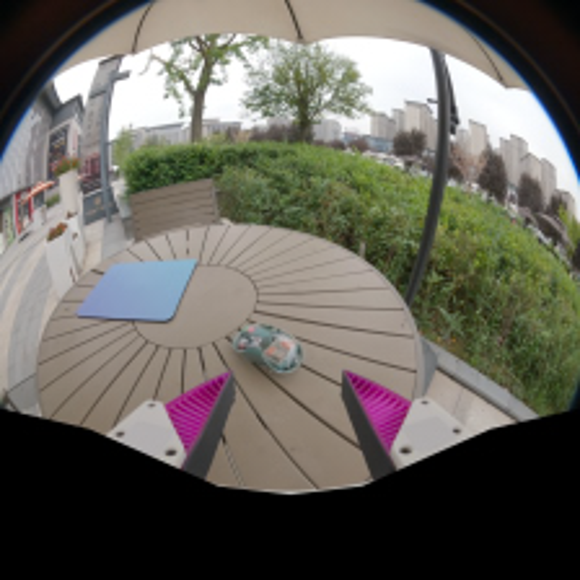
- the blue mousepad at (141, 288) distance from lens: 398 mm
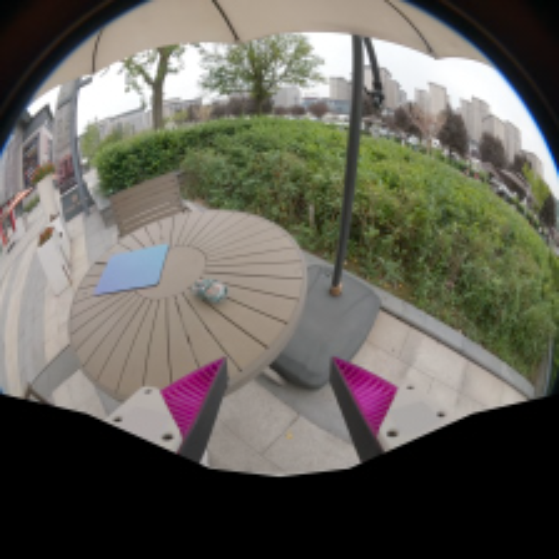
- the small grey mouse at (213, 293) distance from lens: 500 mm
